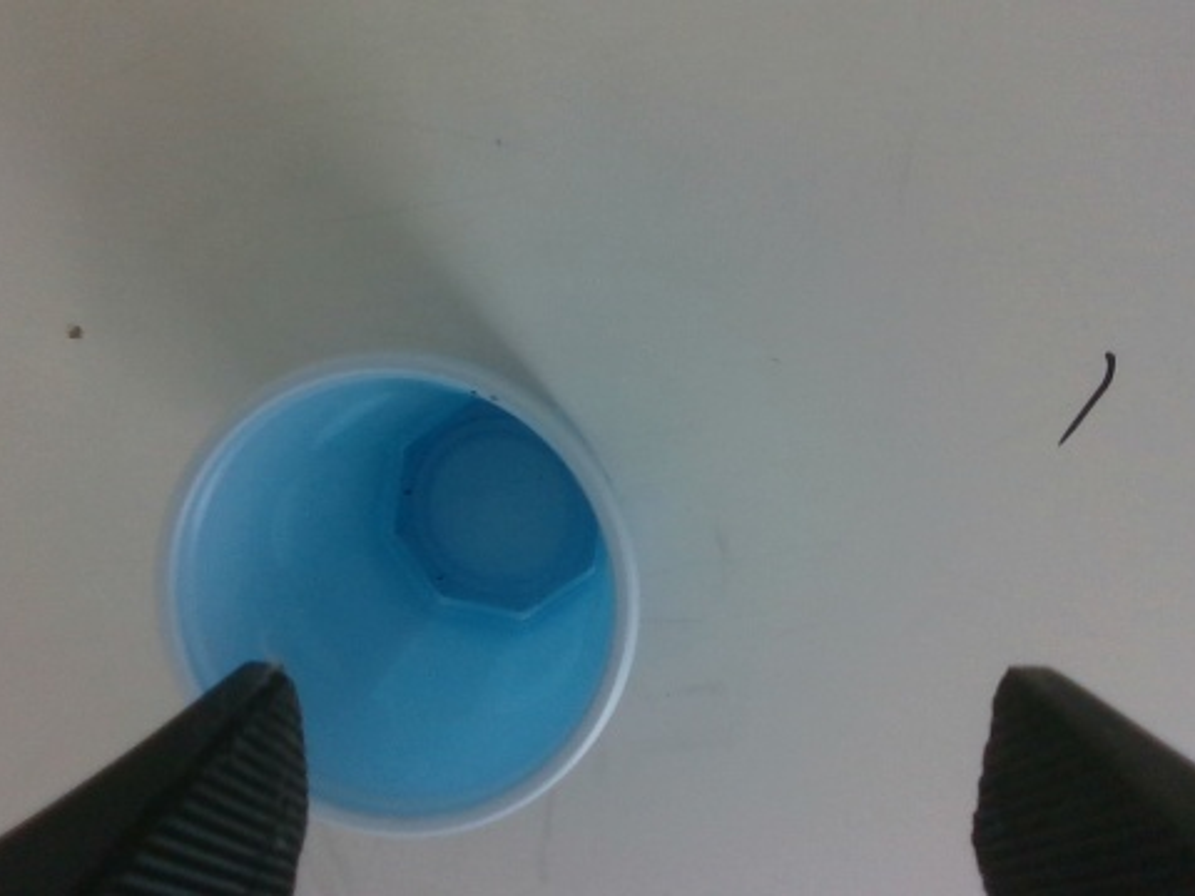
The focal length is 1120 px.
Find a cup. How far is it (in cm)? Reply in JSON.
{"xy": [397, 586], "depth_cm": 23.7}
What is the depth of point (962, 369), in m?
0.228
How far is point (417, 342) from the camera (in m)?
0.243
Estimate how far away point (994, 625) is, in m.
0.232
